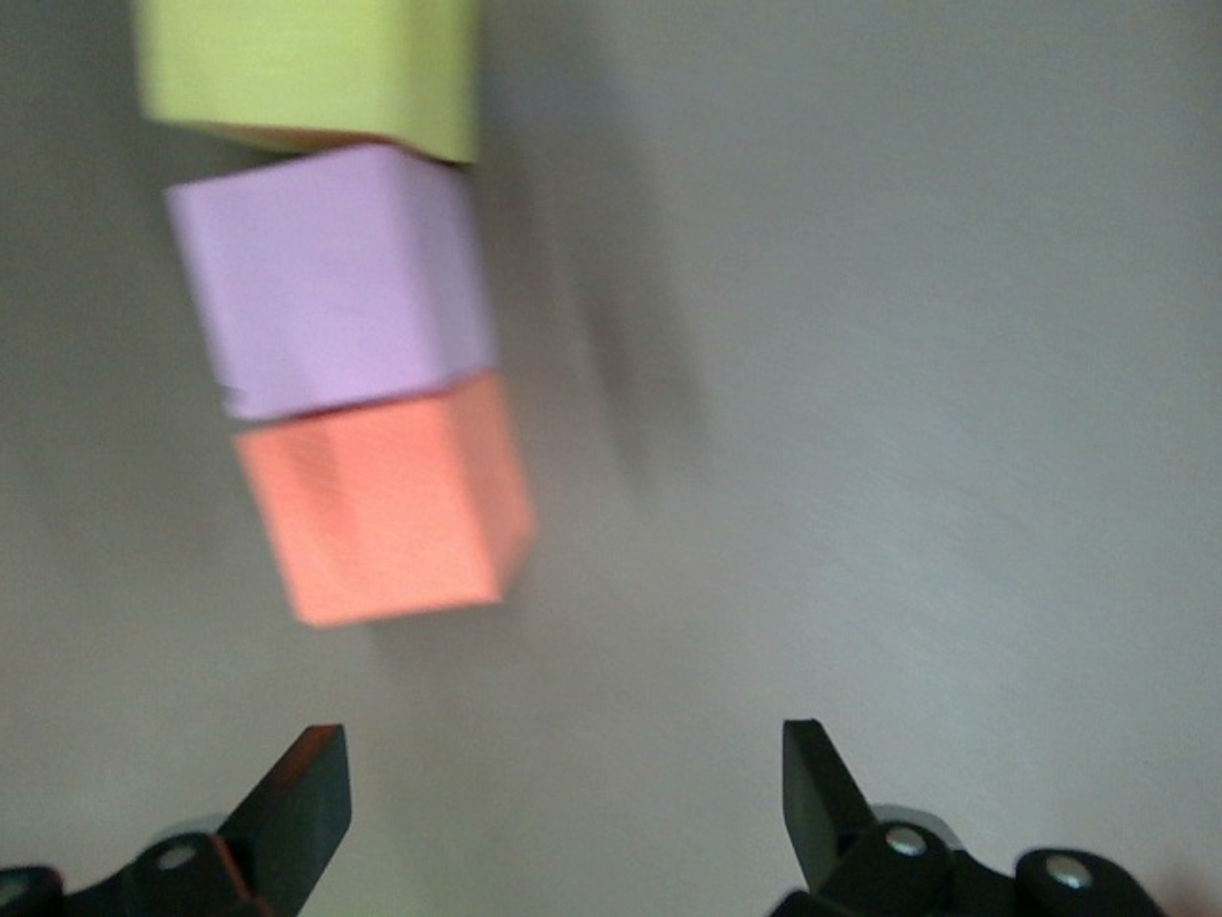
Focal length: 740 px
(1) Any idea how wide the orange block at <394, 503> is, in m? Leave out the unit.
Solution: 0.085
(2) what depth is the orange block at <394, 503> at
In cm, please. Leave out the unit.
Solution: 20.8
